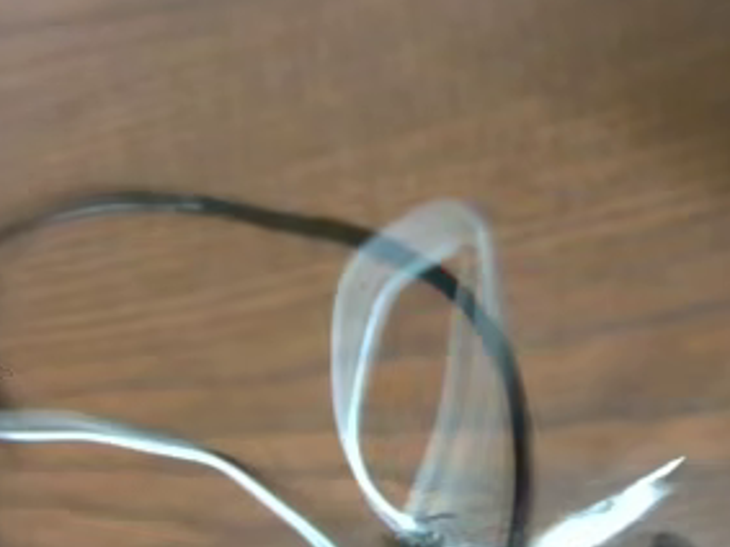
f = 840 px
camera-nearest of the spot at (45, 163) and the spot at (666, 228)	spot at (666, 228)
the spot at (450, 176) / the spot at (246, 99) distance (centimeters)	8.8
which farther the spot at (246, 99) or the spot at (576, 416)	spot at (246, 99)
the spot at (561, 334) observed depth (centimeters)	26.1
